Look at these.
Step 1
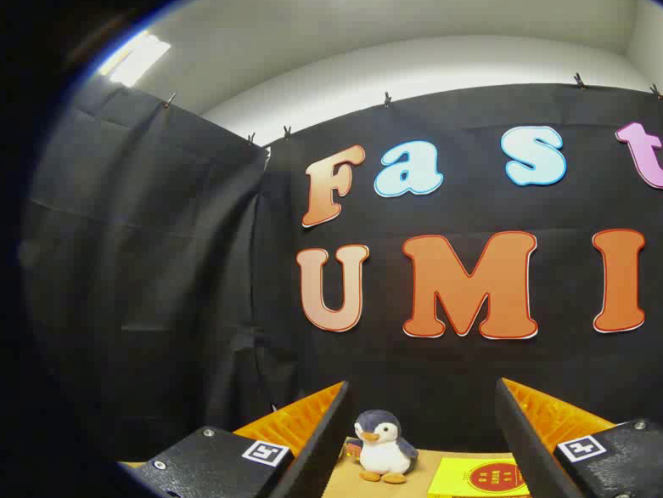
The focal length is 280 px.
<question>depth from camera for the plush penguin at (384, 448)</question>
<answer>17.4 inches.</answer>
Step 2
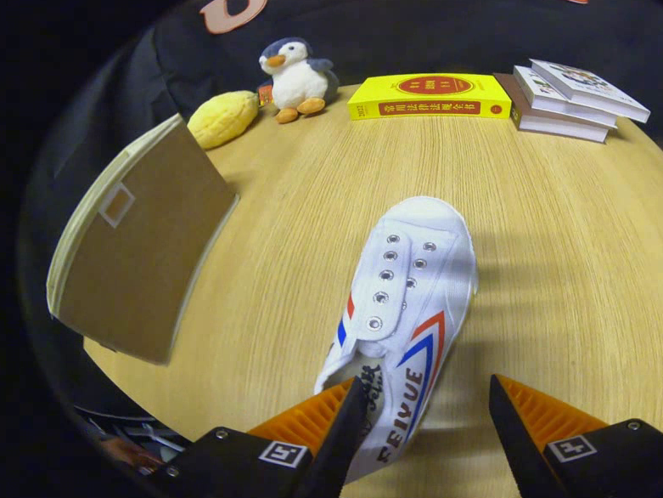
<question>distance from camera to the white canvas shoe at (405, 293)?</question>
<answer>6.1 inches.</answer>
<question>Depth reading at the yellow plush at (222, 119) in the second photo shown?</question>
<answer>19.0 inches.</answer>
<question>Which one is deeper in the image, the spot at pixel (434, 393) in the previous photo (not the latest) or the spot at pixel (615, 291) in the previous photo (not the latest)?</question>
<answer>The spot at pixel (434, 393) in the previous photo (not the latest).</answer>
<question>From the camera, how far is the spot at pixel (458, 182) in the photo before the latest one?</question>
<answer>28.6 inches.</answer>
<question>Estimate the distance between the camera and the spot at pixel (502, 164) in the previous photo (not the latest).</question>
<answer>25.5 inches.</answer>
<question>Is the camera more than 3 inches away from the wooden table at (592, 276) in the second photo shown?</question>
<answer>Yes.</answer>
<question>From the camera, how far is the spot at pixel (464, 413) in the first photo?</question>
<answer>22.4 inches.</answer>
